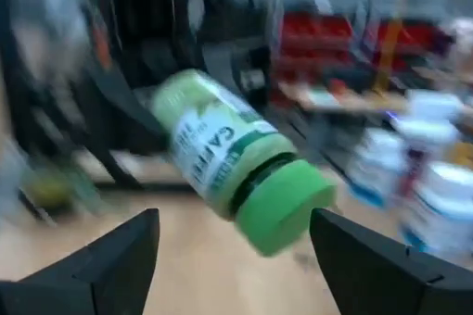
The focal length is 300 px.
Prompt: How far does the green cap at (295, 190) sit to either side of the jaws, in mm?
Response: Right 24mm.

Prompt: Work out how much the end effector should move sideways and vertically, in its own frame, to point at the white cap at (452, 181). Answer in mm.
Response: Right 195mm, down 41mm.

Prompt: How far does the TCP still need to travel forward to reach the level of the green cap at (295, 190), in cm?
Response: Around 1.0cm.

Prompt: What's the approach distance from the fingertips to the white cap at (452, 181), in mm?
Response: Around 133mm.

